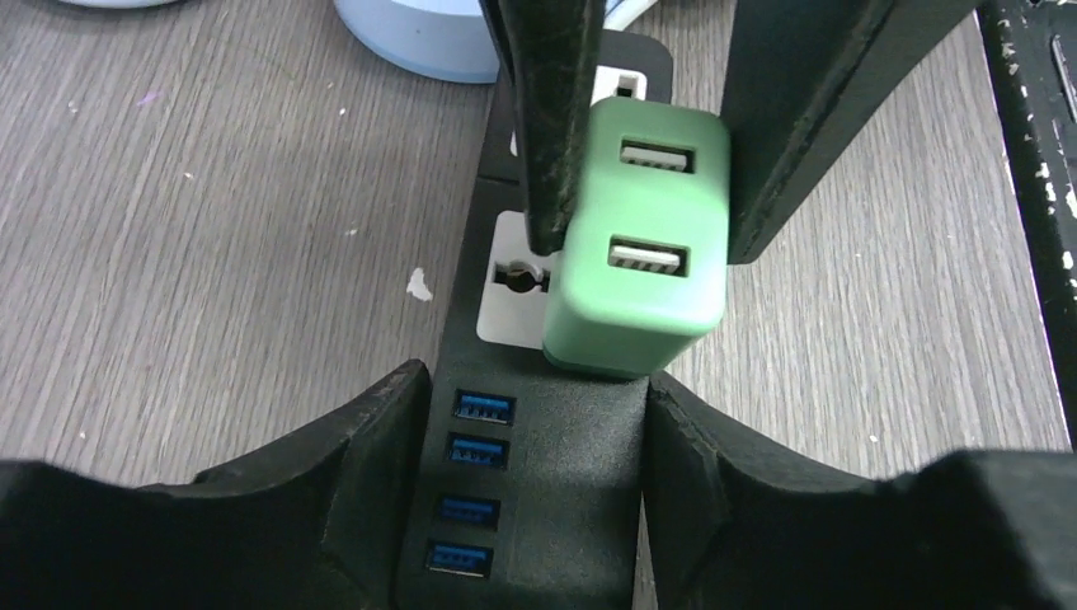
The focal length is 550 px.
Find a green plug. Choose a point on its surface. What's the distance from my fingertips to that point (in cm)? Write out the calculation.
Where the fingertips would meet: at (529, 374), depth ≈ 14.9 cm
Green plug: at (638, 278), depth ≈ 8.4 cm
Ahead = object depth - fingertip depth = 8.4 - 14.9 = -6.5 cm
Right of the fingertips ≈ 1.8 cm
Down from the fingertips ≈ -2.2 cm
Straight-line distance = √(ahead² + right² + down²) = √((-6.5)² + 1.8² + (-2.2)²) = 7.1 cm
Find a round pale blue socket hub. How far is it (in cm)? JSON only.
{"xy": [428, 34], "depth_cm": 16.9}
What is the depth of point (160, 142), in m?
0.173
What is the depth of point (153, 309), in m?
0.155
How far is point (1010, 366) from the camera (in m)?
0.161
